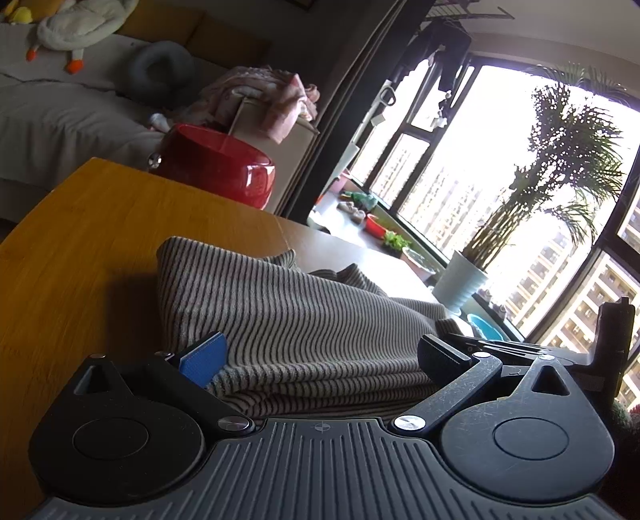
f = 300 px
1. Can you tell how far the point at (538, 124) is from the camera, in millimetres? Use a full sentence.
The point at (538, 124) has a depth from the camera of 1596 mm.
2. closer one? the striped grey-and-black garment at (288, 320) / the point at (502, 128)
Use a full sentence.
The nearer to the camera, of the striped grey-and-black garment at (288, 320) and the point at (502, 128), is the striped grey-and-black garment at (288, 320).
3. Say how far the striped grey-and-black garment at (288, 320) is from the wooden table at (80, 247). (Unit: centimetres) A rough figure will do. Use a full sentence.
The vector from the striped grey-and-black garment at (288, 320) to the wooden table at (80, 247) has a length of 17 cm.
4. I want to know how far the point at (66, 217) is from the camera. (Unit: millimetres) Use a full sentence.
Seen from the camera, the point at (66, 217) lies at a depth of 181 mm.
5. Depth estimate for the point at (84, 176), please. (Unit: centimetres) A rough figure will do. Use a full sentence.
The distance from the camera to the point at (84, 176) is 24 cm.
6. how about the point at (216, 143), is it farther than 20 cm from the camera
yep
